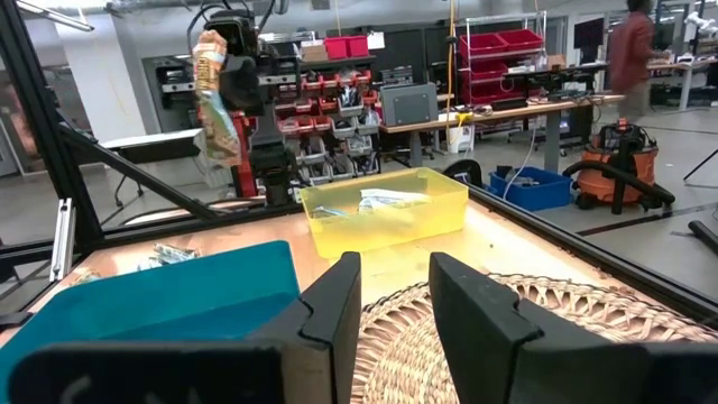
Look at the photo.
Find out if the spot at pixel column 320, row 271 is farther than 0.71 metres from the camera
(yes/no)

no

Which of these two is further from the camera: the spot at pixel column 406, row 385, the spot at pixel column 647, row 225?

spot at pixel column 647, row 225

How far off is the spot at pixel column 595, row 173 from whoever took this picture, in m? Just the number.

2.644

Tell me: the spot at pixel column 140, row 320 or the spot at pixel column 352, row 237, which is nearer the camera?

spot at pixel column 140, row 320

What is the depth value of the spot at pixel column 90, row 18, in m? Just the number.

3.875

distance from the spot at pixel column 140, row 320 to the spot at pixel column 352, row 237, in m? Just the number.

0.291

